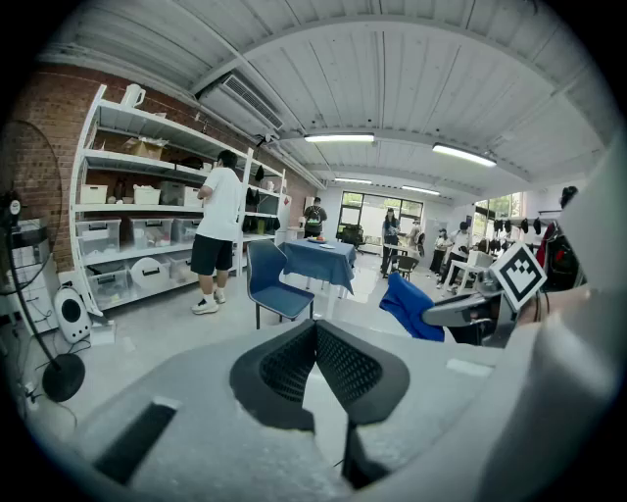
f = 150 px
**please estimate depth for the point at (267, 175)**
9.1 ft

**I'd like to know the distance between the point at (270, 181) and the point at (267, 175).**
1.2 ft

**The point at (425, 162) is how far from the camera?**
9.2 ft

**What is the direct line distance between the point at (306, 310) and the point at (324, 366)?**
5.5 ft

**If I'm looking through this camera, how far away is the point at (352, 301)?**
6.6 ft

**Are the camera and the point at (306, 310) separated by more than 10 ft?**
no

